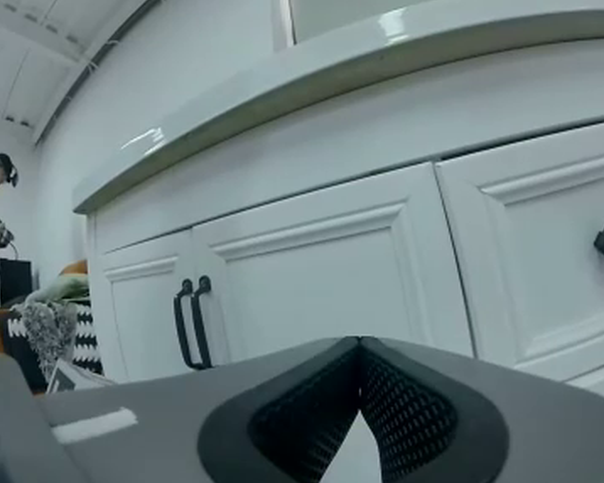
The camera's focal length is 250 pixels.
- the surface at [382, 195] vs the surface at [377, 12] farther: the surface at [377, 12]
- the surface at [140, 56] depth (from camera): 1414 millimeters
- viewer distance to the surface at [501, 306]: 167 millimeters
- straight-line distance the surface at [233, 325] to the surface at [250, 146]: 204 millimeters
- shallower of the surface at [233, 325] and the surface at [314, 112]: the surface at [314, 112]
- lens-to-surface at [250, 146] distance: 282 millimeters
